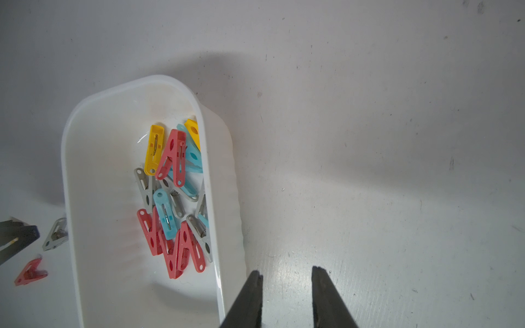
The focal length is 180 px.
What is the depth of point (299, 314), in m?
0.184
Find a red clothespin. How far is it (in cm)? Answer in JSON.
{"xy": [174, 153], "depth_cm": 19.4}
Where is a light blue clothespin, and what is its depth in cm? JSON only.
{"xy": [170, 224], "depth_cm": 20.5}
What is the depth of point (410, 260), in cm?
15.9
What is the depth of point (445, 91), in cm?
15.1
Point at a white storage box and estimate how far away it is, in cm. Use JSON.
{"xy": [128, 294], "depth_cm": 20.5}
